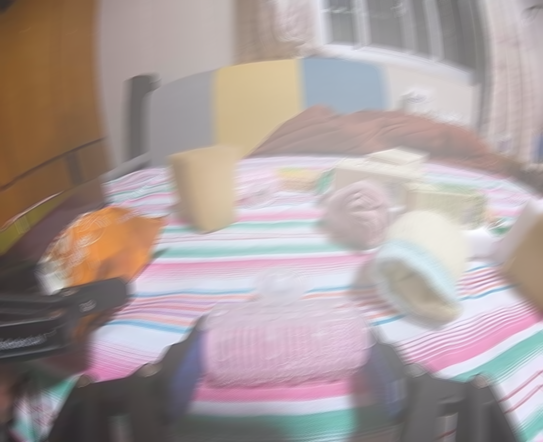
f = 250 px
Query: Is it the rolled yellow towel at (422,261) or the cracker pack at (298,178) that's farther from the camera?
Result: cracker pack
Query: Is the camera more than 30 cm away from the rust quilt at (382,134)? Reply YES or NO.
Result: YES
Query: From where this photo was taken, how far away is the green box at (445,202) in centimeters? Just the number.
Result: 15.1
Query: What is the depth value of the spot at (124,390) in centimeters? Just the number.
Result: 5.8
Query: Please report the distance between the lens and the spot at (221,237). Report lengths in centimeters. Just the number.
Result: 21.0
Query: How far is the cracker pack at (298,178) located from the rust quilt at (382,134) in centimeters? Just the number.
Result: 27.9
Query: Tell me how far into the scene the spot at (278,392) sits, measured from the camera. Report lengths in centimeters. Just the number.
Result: 8.3
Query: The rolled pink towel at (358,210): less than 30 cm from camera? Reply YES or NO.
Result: YES
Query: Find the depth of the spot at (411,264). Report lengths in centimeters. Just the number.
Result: 10.3
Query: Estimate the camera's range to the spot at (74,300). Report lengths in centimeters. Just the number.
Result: 9.2
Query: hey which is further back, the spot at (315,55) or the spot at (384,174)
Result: spot at (315,55)
